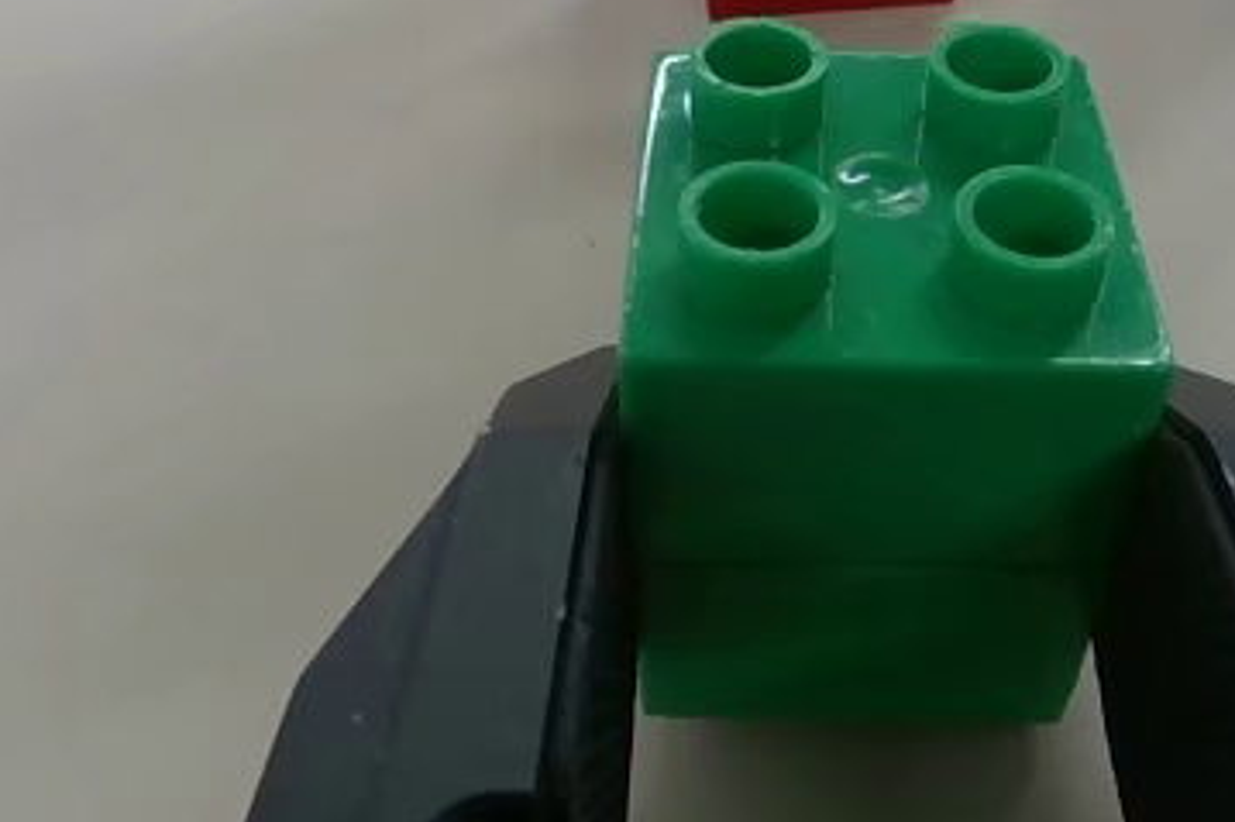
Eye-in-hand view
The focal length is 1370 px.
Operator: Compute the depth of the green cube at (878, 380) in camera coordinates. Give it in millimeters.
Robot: roughly 78 mm
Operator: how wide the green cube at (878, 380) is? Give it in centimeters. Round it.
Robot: roughly 3 cm
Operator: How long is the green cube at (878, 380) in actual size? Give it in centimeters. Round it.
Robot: roughly 5 cm
